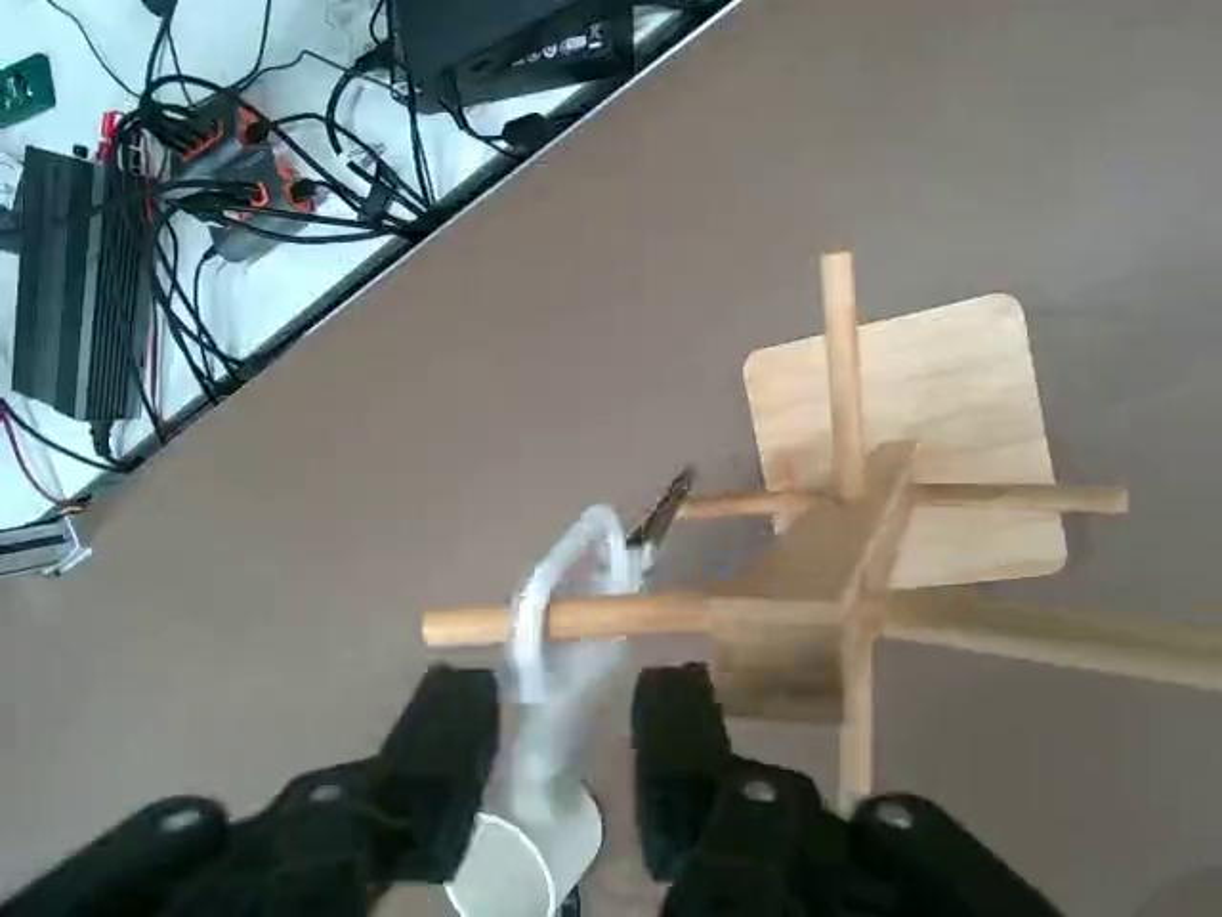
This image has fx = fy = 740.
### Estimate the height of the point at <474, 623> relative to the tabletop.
Its height is 33.0 centimetres.

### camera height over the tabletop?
The camera is at 47.2 centimetres.

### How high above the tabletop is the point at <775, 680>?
It's 33.6 centimetres up.

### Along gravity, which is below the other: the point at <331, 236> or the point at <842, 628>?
The point at <331, 236> is lower.

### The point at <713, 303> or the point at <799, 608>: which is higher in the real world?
The point at <799, 608> is higher.

